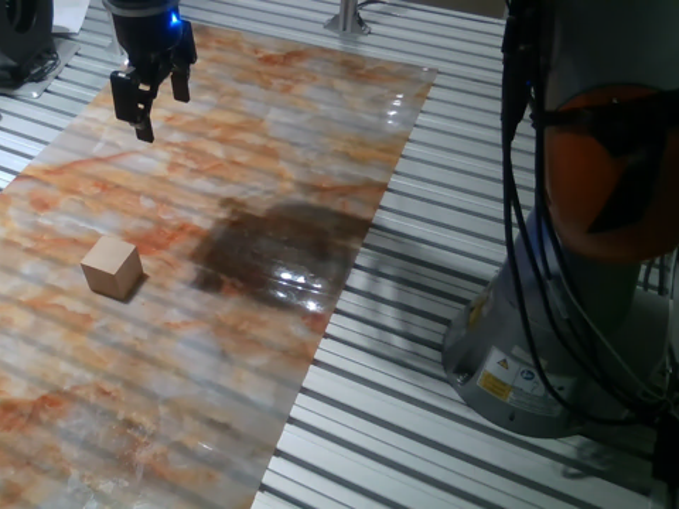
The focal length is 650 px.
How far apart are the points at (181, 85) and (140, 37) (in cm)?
13.6
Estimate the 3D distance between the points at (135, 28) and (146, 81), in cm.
6.8
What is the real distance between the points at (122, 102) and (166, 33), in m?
0.09
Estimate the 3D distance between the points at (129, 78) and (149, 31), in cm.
5.5
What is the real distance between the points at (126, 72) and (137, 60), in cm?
2.1
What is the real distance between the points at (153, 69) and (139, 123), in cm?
6.6
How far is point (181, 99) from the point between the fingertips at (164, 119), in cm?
4.4
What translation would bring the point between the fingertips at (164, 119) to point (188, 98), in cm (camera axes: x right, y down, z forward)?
2.9, -3.1, 1.7
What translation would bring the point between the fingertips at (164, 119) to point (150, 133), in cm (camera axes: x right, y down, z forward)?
-1.2, 2.6, -4.1
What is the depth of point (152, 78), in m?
0.76
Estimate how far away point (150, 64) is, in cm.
74.9
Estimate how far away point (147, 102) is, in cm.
76.7
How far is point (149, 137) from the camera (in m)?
0.80
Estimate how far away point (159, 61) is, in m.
0.76
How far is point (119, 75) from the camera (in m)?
0.72
